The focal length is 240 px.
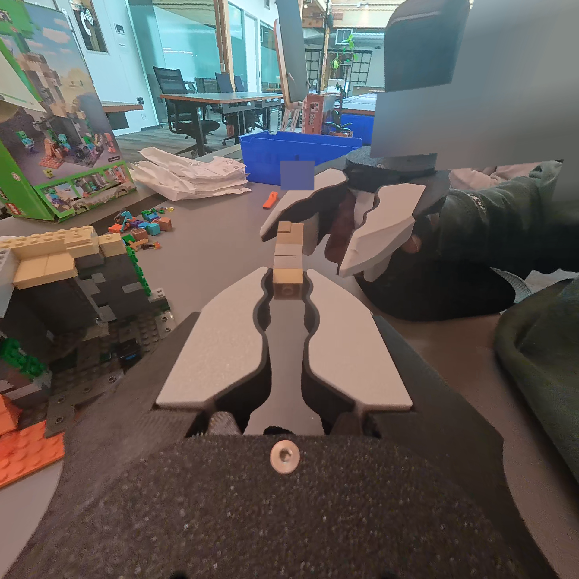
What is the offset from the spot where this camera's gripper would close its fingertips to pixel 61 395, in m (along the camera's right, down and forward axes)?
(-0.172, 0.090, 0.040)

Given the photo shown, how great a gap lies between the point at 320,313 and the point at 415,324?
215 mm

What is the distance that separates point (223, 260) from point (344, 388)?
30.7cm

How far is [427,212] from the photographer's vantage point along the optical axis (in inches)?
5.86

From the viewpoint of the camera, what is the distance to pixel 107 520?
0.133ft

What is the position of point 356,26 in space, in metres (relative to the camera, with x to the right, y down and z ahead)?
(1.345, -5.275, 4.870)

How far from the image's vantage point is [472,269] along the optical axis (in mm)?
316

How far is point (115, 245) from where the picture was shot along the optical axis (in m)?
0.207

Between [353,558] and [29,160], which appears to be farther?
[29,160]

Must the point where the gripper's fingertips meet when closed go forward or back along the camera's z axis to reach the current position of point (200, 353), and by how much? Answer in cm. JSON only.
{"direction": "back", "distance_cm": 6.7}

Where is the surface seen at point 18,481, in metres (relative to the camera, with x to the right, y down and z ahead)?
(-0.167, 0.118, 0.149)

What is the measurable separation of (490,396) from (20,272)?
37.1 cm

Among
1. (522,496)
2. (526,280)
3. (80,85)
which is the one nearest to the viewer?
(522,496)

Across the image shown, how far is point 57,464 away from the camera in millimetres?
157

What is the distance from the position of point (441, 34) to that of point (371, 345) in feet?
0.602

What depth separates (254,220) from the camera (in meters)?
0.449

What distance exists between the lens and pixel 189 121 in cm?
320.4

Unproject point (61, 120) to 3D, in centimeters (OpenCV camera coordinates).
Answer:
(-37.1, -27.4, 39.4)

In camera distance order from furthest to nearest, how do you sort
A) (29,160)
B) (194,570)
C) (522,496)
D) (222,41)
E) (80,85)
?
(222,41) > (80,85) > (29,160) > (522,496) > (194,570)

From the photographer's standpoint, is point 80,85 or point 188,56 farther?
point 188,56

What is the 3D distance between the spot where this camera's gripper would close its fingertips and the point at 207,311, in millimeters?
61

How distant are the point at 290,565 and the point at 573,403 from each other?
236 mm

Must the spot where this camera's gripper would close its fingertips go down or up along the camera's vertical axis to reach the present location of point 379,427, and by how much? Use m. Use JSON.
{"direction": "down", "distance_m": 0.042}

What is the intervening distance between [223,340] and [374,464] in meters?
0.054

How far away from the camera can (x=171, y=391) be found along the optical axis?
6.5cm

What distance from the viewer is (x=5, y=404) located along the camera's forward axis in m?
0.164
